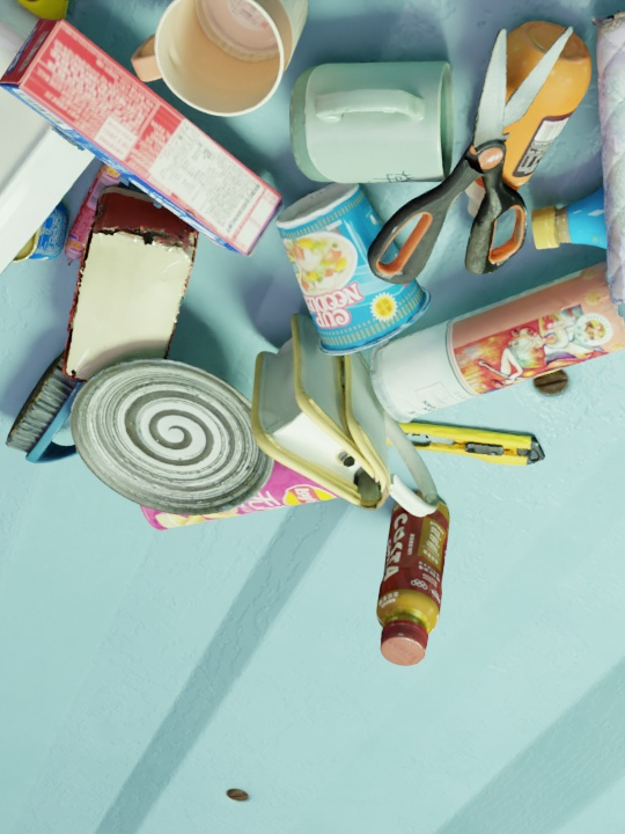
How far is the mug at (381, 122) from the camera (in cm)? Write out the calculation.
Edges: (290, 123), (452, 123)
Actual size parallel to the image plane ≈ 11.2 cm
Apparent size = 452 - 290 = 162 px
Focal length ≈ 1060 px
Depth = focal length * actual size / apparent size = 1060 * 11.2 / 162 = 73.3 cm
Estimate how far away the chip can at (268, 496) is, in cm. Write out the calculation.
Edges: (141, 510), (311, 480)
Actual size parallel to the image plane ≈ 16.1 cm
Apparent size = sqrt((311 - 141)^2 + (510 - 480)^2) = 173 px
Depth = focal length * actual size / apparent size = 1060 * 16.1 / 173 = 98.6 cm
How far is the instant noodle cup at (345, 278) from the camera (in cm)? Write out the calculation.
Edges: (308, 193), (383, 342)
Actual size parallel to the image plane ≈ 12.9 cm
Apparent size = sqrt((383 - 308)^2 + (342 - 193)^2) = 167 px
Depth = focal length * actual size / apparent size = 1060 * 12.9 / 167 = 81.9 cm
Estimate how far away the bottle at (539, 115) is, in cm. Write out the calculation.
Edges: (520, 24), (523, 185)
Actual size parallel to the image plane ≈ 11.4 cm
Apparent size = sqrt((523 - 520)^2 + (185 - 24)^2) = 161 px
Depth = focal length * actual size / apparent size = 1060 * 11.4 / 161 = 75.1 cm
